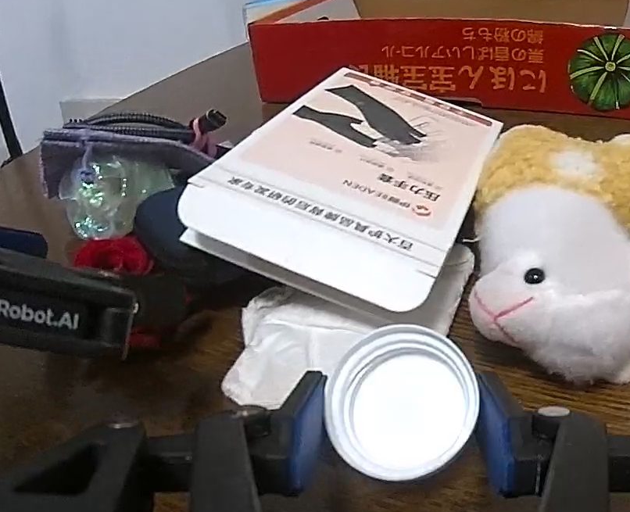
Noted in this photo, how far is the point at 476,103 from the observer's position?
1.371 ft

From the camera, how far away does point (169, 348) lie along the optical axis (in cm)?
23.4

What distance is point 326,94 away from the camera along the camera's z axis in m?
0.281

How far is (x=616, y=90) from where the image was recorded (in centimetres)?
36.1

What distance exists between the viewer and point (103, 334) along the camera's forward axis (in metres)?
0.146

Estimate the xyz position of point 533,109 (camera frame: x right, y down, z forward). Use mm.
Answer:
(158, -108, 397)

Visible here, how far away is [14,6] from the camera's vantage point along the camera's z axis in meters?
1.258

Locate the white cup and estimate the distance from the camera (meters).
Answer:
(402, 402), 0.133 meters

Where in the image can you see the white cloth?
(306,334)

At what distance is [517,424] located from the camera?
100 millimetres

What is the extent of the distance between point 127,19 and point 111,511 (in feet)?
3.929

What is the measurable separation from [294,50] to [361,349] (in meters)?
0.363

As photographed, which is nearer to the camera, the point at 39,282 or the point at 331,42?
the point at 39,282

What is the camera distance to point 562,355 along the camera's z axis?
0.538ft

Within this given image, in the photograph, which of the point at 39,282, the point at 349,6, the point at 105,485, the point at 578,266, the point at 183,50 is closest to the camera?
the point at 105,485

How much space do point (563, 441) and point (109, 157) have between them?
0.893 ft

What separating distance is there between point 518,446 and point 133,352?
182mm

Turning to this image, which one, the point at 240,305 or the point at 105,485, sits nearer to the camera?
the point at 105,485

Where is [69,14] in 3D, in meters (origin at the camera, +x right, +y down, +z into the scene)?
(-0.576, -0.538, 1.165)
